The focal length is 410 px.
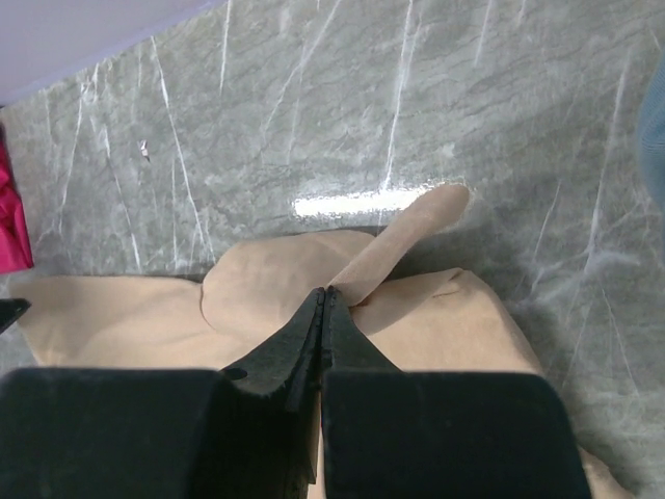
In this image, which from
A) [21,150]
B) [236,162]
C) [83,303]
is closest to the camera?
[236,162]

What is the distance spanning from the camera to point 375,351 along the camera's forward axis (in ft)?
0.293

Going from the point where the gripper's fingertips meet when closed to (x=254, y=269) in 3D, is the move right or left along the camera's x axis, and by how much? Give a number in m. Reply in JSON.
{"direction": "left", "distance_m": 0.059}

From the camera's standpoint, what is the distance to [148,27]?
13.04 inches

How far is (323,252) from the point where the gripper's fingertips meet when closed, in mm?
127

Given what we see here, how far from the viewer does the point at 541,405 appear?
3.2 centimetres

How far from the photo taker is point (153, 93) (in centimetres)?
35.3

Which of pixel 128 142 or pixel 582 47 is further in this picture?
pixel 128 142

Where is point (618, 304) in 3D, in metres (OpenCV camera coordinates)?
(0.139, 0.028, 0.203)

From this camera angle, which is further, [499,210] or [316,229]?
[316,229]

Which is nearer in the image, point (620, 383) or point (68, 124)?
point (620, 383)

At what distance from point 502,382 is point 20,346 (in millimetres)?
734

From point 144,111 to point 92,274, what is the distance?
201 mm

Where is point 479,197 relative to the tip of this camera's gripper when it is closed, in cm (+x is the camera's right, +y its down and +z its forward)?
(8.3, -4.7, 8.0)

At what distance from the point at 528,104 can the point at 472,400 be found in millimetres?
215

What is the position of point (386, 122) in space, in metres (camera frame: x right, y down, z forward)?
(0.028, -0.077, 0.250)

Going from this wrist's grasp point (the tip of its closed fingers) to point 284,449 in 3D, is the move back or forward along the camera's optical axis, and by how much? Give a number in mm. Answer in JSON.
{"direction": "back", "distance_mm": 91}

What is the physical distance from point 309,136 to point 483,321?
0.536 ft

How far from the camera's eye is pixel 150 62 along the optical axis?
1.147 feet

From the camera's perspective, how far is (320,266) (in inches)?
10.82

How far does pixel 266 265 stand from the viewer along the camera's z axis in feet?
0.976

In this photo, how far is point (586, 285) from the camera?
209 millimetres

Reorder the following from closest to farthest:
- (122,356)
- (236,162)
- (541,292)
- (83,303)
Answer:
(541,292)
(236,162)
(122,356)
(83,303)

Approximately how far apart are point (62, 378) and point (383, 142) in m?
0.237

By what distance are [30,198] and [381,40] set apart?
18.91 inches

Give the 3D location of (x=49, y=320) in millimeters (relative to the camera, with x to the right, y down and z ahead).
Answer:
(-358, 90, 497)

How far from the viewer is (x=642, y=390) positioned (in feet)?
0.666
